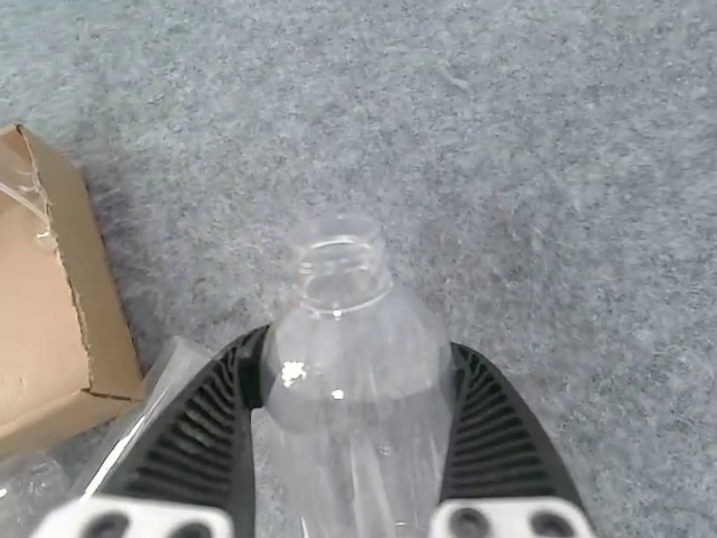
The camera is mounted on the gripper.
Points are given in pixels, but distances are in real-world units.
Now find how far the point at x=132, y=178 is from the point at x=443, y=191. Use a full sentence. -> From the point at x=443, y=191 to the point at x=132, y=178 it is 19.2 cm.
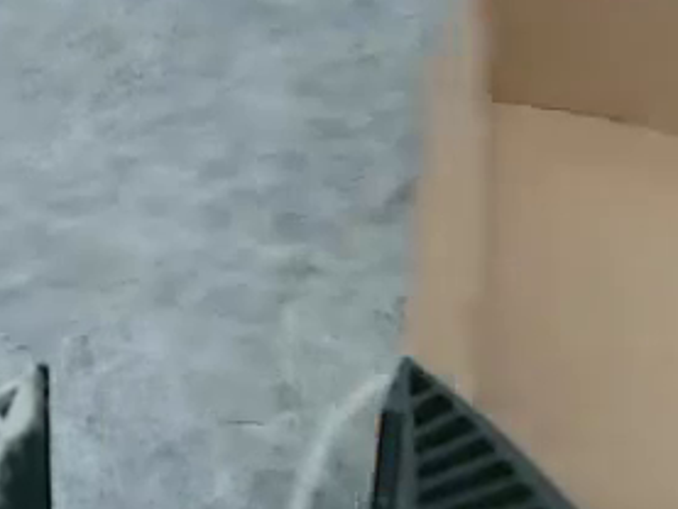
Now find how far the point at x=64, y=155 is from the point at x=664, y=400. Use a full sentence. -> From the point at x=664, y=400 to the point at x=64, y=155 it is 18.3 cm.
